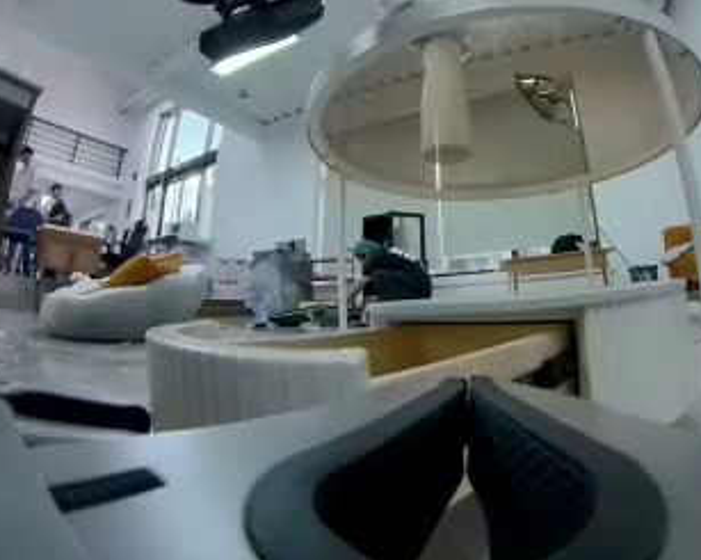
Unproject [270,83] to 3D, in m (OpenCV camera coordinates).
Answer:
(-1.115, -2.333, 4.006)

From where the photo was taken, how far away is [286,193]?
4.820 meters

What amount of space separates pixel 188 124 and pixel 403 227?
5.028 metres

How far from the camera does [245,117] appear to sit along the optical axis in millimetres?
4780

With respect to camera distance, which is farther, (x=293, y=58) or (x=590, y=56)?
(x=293, y=58)

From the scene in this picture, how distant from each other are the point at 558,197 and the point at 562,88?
10.513ft

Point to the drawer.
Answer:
(259, 371)

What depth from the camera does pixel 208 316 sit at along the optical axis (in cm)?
393.2

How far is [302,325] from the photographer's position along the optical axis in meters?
2.590

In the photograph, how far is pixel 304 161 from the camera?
465.1 cm

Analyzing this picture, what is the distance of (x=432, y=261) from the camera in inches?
148.08

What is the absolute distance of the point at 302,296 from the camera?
4.242 metres

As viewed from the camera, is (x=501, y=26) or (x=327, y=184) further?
(x=327, y=184)

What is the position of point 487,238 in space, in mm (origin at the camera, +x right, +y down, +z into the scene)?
(1402, -407, 3384)

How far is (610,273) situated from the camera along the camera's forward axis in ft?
7.644

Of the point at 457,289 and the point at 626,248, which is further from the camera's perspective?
the point at 457,289

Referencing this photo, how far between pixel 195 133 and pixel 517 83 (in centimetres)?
676.1

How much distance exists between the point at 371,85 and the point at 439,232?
3510 millimetres
